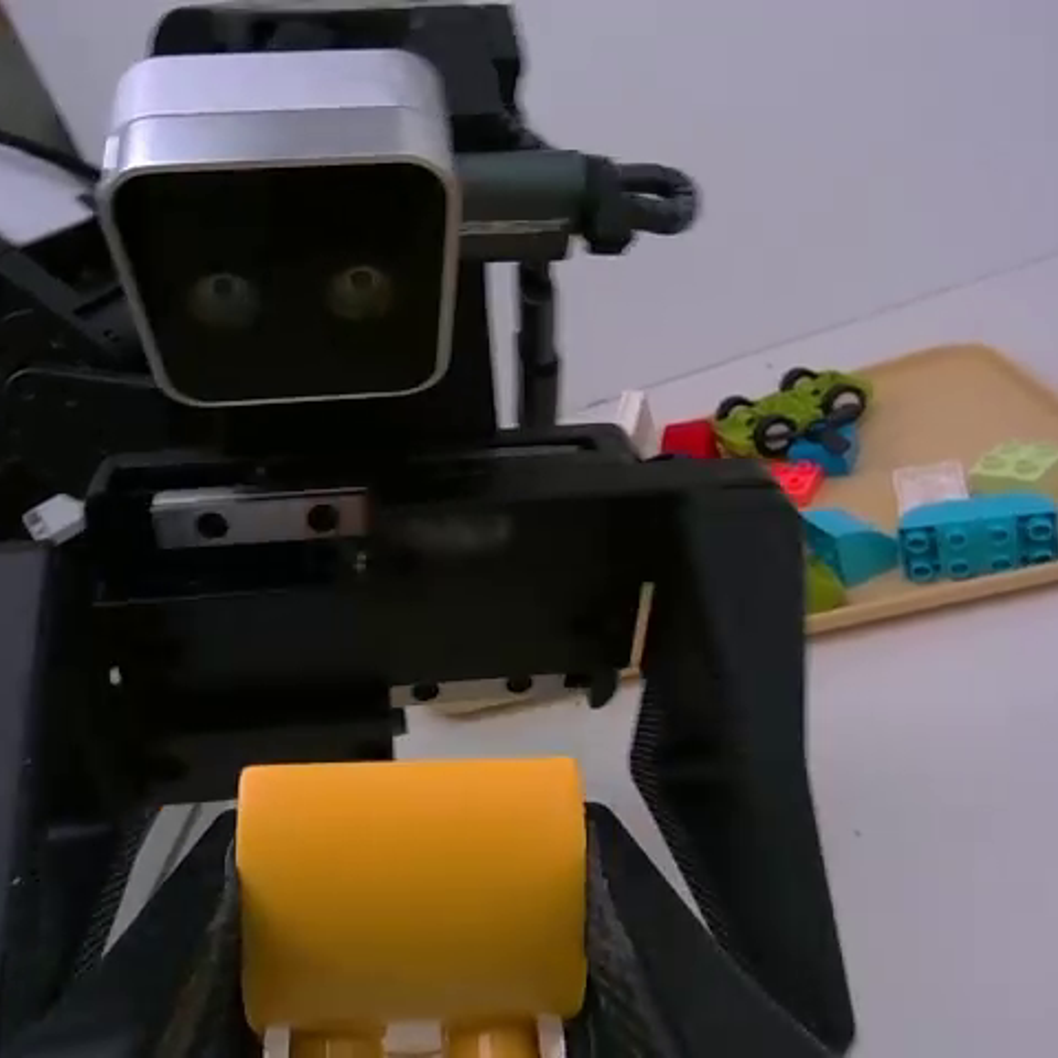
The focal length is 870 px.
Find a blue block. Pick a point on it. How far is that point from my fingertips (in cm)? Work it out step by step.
Where the fingertips would meet: pixel (418, 856), depth ≈ 9.5 cm
Blue block: pixel (981, 538), depth ≈ 38.8 cm
Forward = object depth - fingertip depth = 38.8 - 9.5 = 29.3 cm
Right of the fingertips ≈ 25.7 cm
Down from the fingertips ≈ -3.5 cm
Total distance = sqrt(forward^2 + right^2 + down^2) = sqrt(29.3^2 + 25.7^2 + (-3.5)^2) = 39.1 cm
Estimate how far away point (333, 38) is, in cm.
11.6
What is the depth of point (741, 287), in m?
0.72
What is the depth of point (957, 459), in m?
0.48
